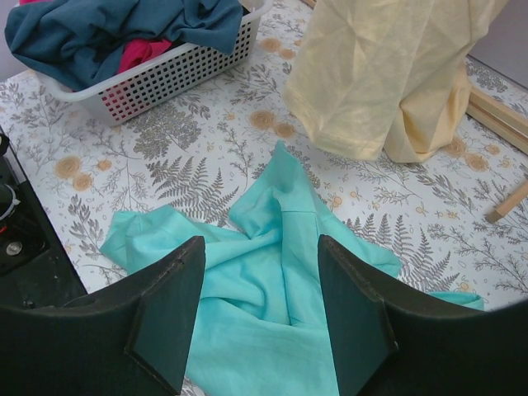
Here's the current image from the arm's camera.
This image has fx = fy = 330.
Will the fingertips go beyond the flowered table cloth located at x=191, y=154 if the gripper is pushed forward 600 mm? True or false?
True
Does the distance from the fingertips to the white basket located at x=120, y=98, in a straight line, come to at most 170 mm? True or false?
False
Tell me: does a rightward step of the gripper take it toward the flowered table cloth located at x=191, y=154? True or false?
False
